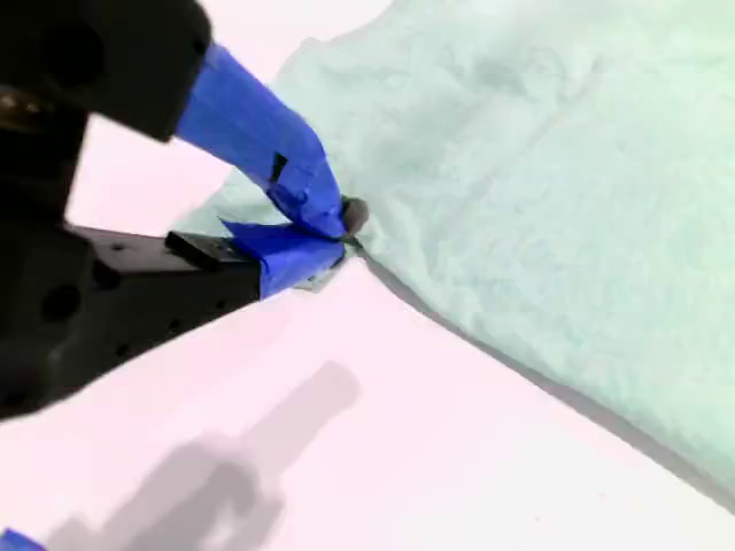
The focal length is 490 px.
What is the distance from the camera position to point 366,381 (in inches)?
6.18

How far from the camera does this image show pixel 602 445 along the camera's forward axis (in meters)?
0.128

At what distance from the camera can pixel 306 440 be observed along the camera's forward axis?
0.494ft

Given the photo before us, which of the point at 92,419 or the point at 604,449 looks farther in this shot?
the point at 92,419

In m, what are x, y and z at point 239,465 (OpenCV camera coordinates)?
(-0.046, 0.067, 0.152)

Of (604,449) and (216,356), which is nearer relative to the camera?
(604,449)

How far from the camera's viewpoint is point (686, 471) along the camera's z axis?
0.396ft

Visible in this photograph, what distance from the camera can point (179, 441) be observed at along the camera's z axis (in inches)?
6.40

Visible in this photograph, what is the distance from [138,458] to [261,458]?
0.144 ft

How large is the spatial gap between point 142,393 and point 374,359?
0.086 m

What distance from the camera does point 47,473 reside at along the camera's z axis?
169 millimetres

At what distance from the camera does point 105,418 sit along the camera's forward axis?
177 millimetres

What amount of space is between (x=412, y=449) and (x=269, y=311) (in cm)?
8.0

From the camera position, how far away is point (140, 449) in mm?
165

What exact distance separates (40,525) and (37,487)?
0.015m

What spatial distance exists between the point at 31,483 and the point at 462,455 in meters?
0.143

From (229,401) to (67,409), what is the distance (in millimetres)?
66

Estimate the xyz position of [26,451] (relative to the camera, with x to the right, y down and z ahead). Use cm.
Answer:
(-12.7, 7.1, 17.7)

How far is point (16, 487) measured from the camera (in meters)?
0.169

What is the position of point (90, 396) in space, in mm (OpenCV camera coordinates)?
(-110, 53, 185)
